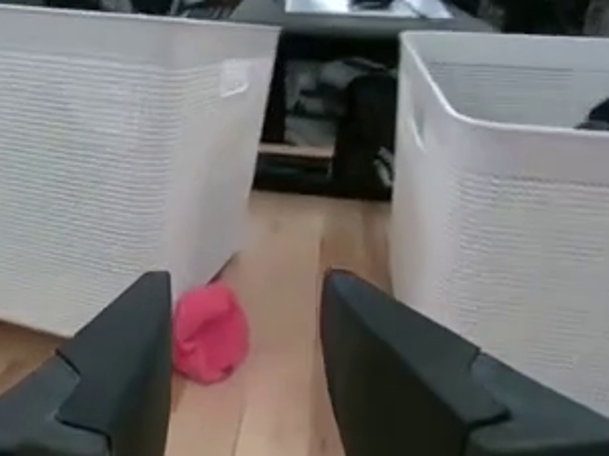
1. Is the spot at pixel (312, 434) at less than 0.3m from the camera?
no
2. Depth reading at the spot at pixel (29, 304)? Report lengths in m.
0.421m
3. Depth estimate for the spot at pixel (220, 230), please. Report lengths in m.
0.549m
